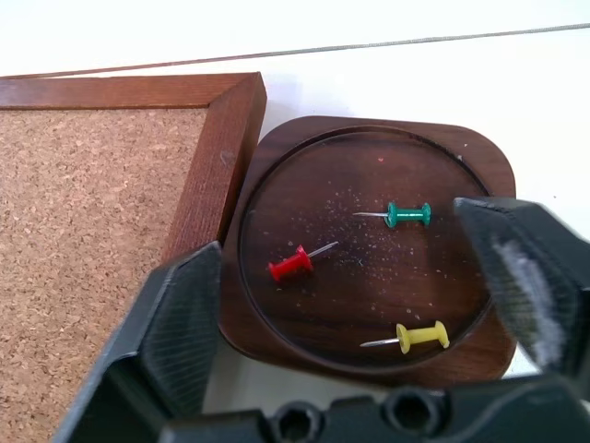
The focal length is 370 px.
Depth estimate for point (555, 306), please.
6.5 centimetres.
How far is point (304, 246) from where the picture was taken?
11.9 centimetres.
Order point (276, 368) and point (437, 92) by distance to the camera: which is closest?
Point (276, 368).
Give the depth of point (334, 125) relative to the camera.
13.7 centimetres.
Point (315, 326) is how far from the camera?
10.9 centimetres.
